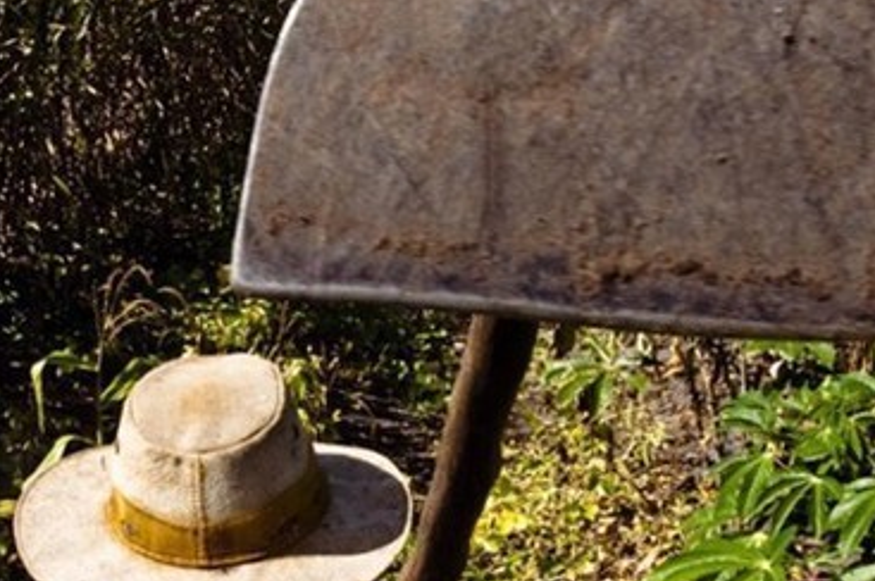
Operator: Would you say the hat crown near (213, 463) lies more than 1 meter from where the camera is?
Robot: Yep
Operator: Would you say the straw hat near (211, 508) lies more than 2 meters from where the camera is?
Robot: Nope
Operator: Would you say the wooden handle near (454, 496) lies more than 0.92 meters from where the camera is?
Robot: Yep
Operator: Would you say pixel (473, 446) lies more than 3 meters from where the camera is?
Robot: Nope
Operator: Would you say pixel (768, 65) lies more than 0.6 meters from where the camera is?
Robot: Yep
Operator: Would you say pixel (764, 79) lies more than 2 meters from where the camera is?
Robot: Nope
